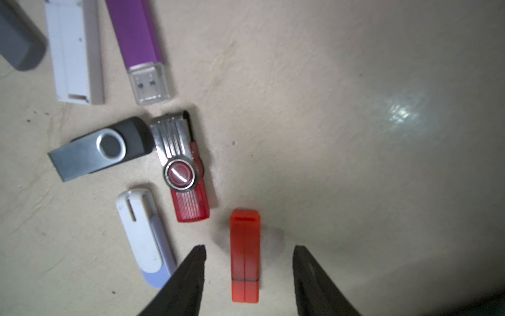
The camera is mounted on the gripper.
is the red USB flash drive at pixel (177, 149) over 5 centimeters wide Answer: nope
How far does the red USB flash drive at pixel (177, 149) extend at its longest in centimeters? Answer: 5.5 centimeters
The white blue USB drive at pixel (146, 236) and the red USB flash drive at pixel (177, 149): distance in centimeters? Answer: 5.3 centimeters
